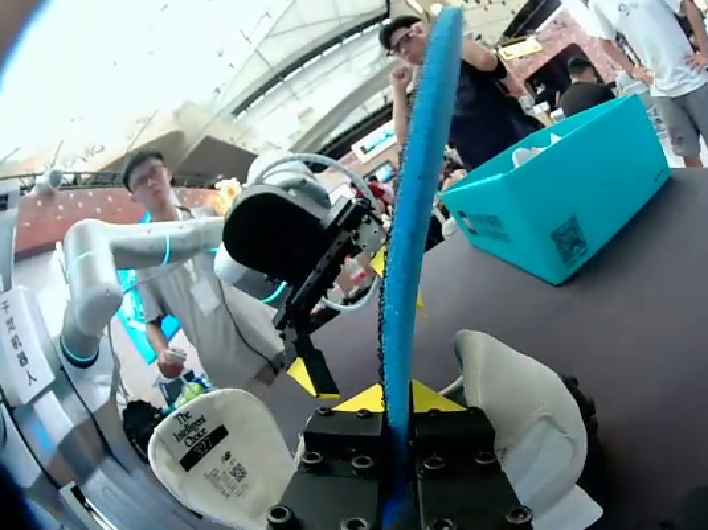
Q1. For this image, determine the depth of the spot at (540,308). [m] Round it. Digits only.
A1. 0.25

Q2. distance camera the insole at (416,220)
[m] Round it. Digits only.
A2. 0.06

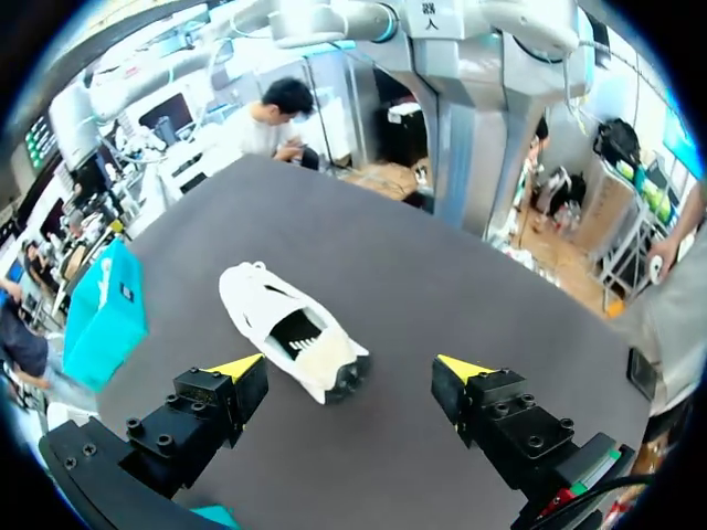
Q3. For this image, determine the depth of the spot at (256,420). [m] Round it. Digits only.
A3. 0.26

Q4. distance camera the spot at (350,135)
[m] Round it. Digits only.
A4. 1.85

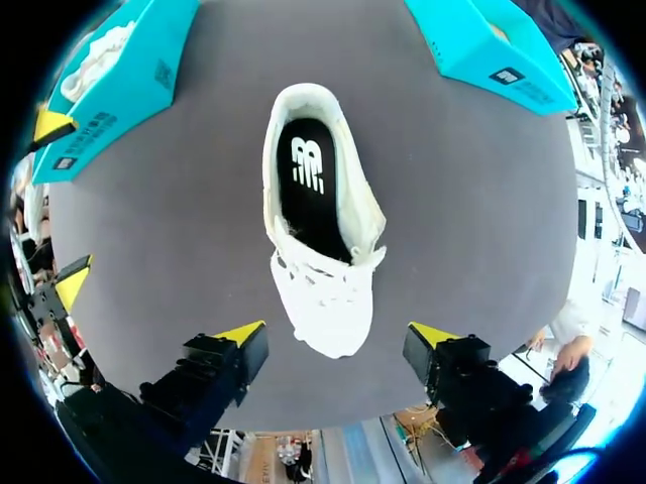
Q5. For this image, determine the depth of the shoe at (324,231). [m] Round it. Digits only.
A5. 0.22

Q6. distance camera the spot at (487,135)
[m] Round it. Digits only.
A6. 0.26

